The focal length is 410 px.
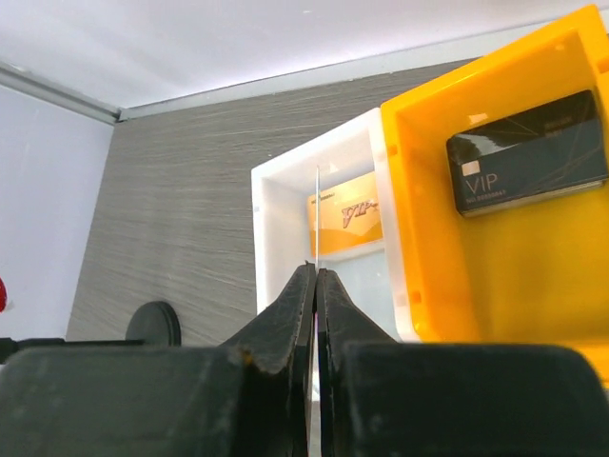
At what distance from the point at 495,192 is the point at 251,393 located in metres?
0.250

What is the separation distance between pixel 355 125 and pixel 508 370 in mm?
251

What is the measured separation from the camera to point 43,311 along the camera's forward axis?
0.734 m

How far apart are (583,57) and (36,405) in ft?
0.865

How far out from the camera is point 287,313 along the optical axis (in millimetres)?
98

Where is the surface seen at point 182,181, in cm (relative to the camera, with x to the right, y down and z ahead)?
(-16.0, -6.2, 54.7)

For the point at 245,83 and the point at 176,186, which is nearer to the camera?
the point at 245,83

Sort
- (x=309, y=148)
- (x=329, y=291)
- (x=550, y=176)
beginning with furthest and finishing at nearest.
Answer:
(x=309, y=148) → (x=550, y=176) → (x=329, y=291)

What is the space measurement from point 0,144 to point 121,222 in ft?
0.788

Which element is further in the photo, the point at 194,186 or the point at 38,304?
the point at 38,304

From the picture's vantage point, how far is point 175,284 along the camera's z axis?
1.684ft

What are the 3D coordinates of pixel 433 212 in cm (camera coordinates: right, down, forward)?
(8.1, -1.0, 25.4)

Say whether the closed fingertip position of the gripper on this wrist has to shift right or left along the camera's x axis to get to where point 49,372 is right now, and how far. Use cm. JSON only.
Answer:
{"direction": "left", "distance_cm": 2.4}

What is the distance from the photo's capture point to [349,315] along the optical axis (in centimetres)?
9.6

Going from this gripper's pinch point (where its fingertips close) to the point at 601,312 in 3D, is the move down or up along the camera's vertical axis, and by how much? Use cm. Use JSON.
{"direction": "down", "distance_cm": 3.0}

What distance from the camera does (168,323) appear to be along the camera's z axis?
19.32 inches

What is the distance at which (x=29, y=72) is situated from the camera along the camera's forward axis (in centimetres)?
66.6

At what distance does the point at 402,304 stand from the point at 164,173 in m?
0.453

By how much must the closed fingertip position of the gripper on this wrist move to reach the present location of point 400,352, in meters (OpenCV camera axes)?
(0.004, -0.007, -0.116)

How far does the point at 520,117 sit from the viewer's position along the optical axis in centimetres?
25.2

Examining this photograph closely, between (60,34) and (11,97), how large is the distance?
0.832ft

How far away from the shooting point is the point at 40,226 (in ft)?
2.361

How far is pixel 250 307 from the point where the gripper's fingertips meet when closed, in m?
0.282

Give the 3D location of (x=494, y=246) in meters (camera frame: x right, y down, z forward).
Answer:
(0.127, 0.012, 0.269)

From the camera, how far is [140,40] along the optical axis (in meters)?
0.468

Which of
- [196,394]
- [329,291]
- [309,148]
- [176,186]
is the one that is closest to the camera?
[196,394]

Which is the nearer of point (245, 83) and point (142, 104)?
point (245, 83)
